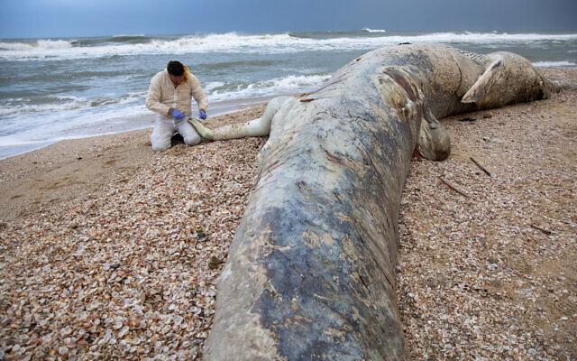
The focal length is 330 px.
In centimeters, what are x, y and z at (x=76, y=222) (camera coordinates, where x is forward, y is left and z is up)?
(278, 177, -35)

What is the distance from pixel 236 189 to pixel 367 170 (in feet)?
4.57

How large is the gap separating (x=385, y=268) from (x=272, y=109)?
244cm

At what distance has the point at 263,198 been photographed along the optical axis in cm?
184

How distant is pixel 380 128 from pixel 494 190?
1.63 m

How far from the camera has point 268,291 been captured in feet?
4.49

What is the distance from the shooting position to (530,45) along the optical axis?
20.8 m

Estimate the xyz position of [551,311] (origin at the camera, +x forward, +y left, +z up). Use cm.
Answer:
(202, -159, -79)

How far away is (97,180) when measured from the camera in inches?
153

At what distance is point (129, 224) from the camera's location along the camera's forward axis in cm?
265

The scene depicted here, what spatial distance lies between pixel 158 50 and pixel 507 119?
21471 mm

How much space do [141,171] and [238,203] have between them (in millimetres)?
1669

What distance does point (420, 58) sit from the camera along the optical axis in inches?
178

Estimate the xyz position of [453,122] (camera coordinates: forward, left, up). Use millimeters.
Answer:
(5367, -2659, 935)

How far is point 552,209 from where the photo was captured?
3.08 m

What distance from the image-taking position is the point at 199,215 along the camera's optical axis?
2727 mm

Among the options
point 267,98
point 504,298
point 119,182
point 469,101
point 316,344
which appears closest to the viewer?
point 316,344

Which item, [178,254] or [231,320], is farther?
[178,254]

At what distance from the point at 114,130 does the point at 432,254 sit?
19.9 feet

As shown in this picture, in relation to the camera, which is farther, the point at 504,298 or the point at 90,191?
the point at 90,191

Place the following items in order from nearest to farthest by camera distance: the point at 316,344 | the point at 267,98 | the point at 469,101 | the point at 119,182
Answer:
1. the point at 316,344
2. the point at 119,182
3. the point at 469,101
4. the point at 267,98

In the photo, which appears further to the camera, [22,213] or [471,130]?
[471,130]

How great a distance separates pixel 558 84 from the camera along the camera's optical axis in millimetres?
6742
